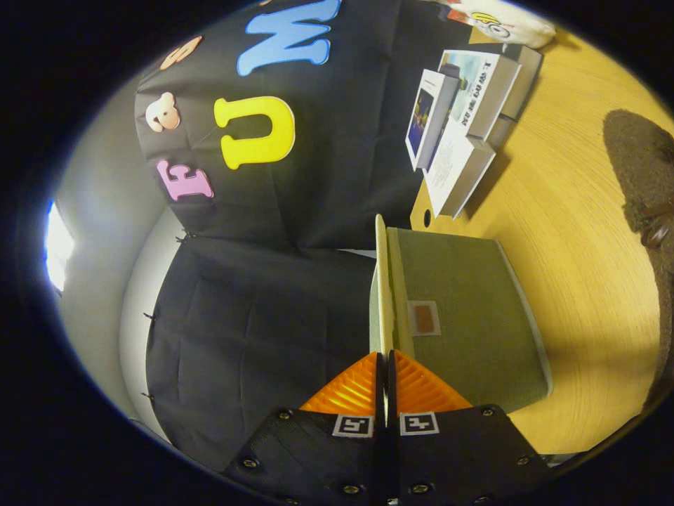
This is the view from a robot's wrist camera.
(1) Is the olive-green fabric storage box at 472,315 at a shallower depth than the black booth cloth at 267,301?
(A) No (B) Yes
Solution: B
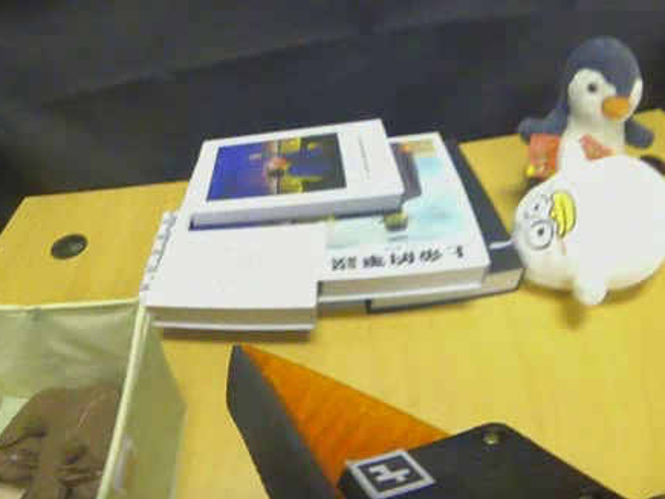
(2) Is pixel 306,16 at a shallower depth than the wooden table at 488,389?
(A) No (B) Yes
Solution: A
